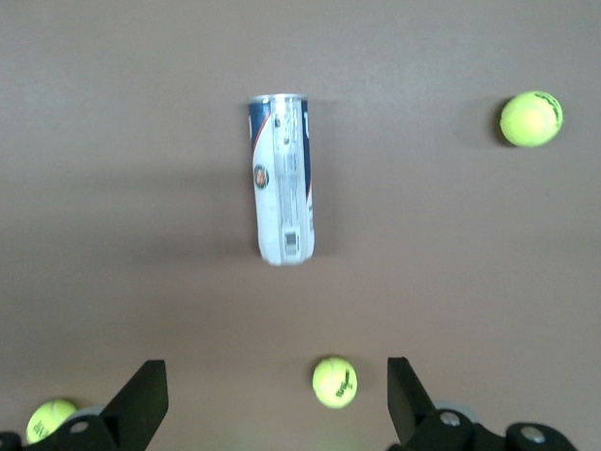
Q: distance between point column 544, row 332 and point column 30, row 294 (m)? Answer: 0.800
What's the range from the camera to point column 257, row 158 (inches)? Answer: 18.3
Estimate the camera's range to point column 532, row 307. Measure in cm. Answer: 56.5
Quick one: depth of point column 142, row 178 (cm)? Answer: 53.0
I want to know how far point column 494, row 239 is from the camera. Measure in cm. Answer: 53.9
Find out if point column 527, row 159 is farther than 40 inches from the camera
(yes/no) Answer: no
